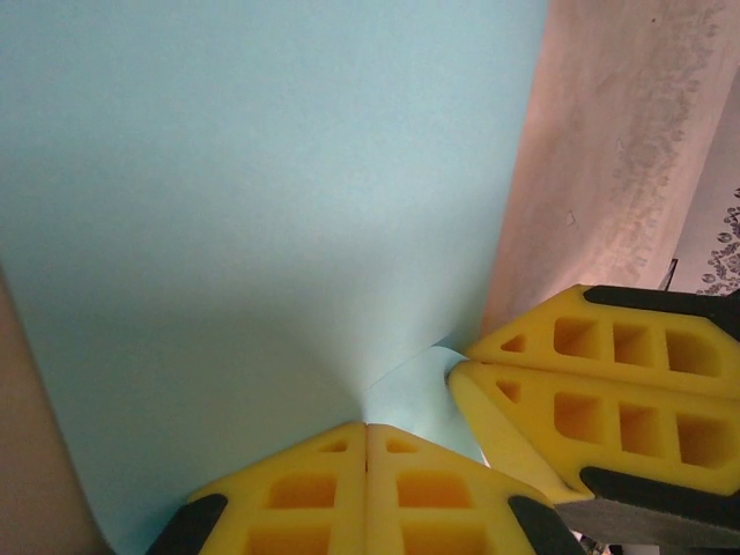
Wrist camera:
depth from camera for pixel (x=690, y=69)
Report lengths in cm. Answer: around 26.5cm
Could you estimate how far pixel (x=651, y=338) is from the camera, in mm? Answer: around 105mm
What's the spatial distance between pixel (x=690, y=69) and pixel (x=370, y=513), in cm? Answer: around 32.1cm
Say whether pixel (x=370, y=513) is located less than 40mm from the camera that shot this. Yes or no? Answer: no
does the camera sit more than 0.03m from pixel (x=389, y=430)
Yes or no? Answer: yes
